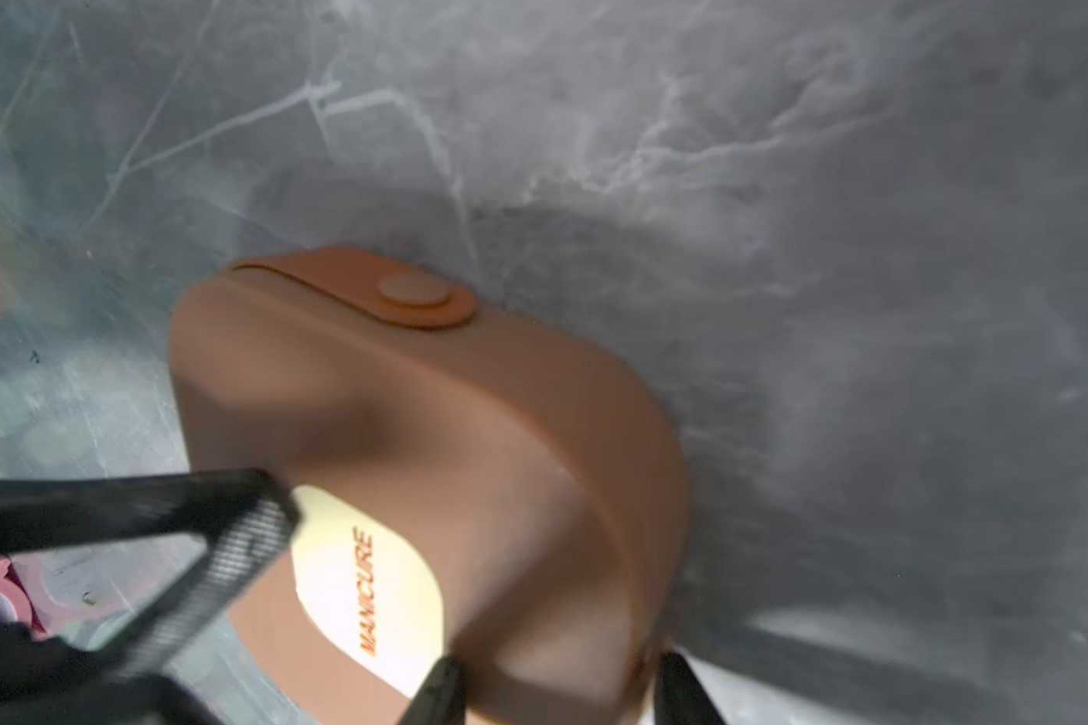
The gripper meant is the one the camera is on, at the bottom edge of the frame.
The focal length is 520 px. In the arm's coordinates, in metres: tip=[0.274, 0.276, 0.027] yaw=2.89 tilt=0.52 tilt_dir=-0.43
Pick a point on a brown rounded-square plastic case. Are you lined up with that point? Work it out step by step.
Brown rounded-square plastic case: pixel (479, 428)
Going straight down, the gripper lands at: (539, 686)
Gap right in the picture ≈ -0.006 m
Gap up in the picture ≈ 0.050 m
Picture right, in the arm's axes = (cos(yaw), sin(yaw)) = (cos(2.89), sin(2.89)) = (-0.969, 0.249)
Picture up, in the arm's axes = (-sin(yaw), cos(yaw)) = (-0.249, -0.969)
Move = gap right * picture right + gap up * picture up = -0.006 * (-0.969, 0.249) + 0.050 * (-0.249, -0.969) = (-0.007, -0.050) m
Goal = tip + move = (0.274, 0.276) + (-0.007, -0.050) = (0.267, 0.226) m
Length of the move = sqrt((-0.007)^2 + (-0.050)^2) = 0.050 m
Lined up (within 0.02 m)? 0.050 >= 0.02, so no
